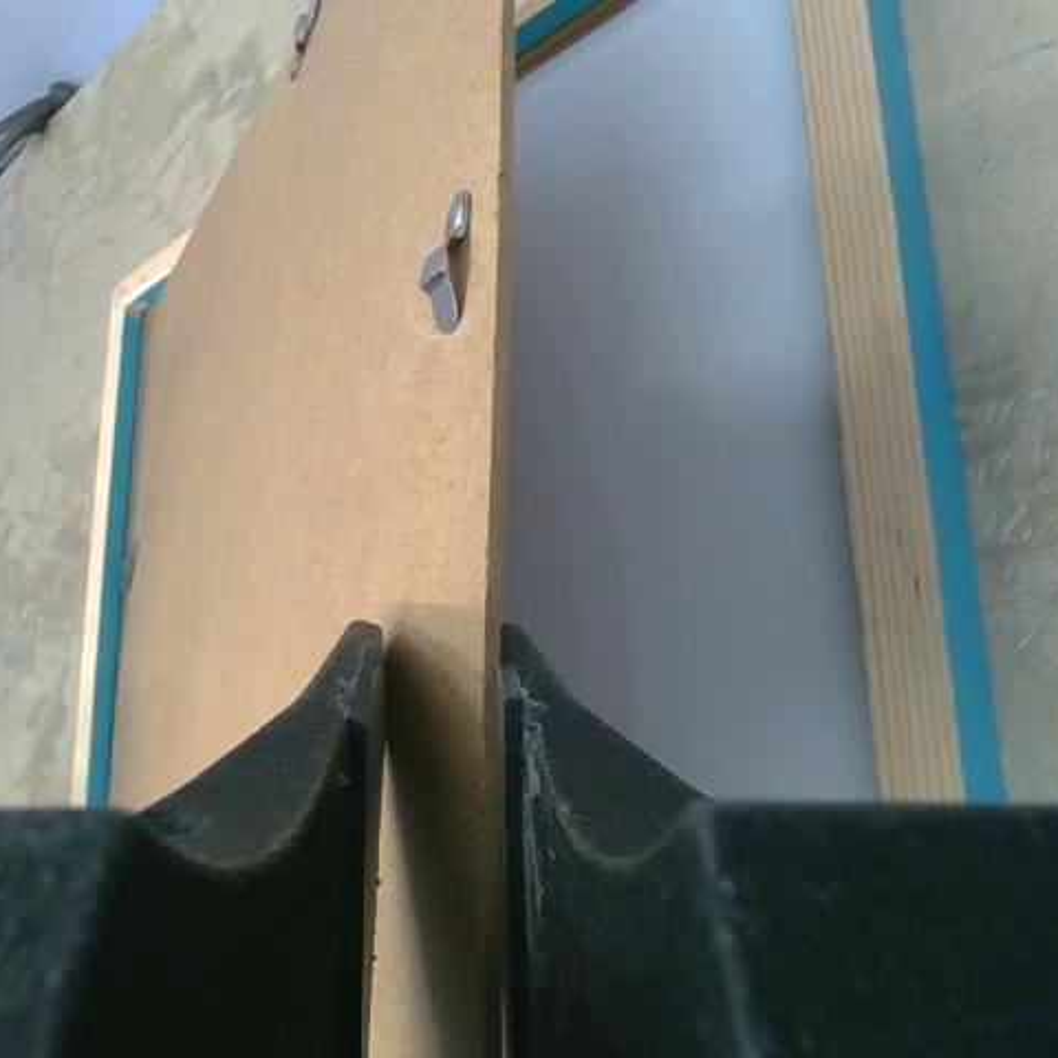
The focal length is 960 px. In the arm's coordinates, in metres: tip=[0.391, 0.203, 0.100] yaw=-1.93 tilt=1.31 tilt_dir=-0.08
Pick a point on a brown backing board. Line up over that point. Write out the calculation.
Brown backing board: pixel (318, 441)
Spot straight below the gripper: (731, 694)
Gap right in the image: about -0.036 m
Gap up in the image: about 0.045 m
Image right, in the arm's axes = (cos(yaw), sin(yaw)) = (cos(-1.93), sin(-1.93)) = (-0.352, -0.936)
Image up, in the arm's axes = (-sin(yaw), cos(yaw)) = (0.936, -0.352)
Move = gap right * image right + gap up * image up = -0.036 * (-0.352, -0.936) + 0.045 * (0.936, -0.352) = (0.055, 0.018) m
Target = tip + move = (0.391, 0.203) + (0.055, 0.018) = (0.446, 0.221) m
Distance to move = sqrt(0.055^2 + 0.018^2) = 0.058 m
Lined up before the move (within 0.02 m)? 0.058 >= 0.02, so no
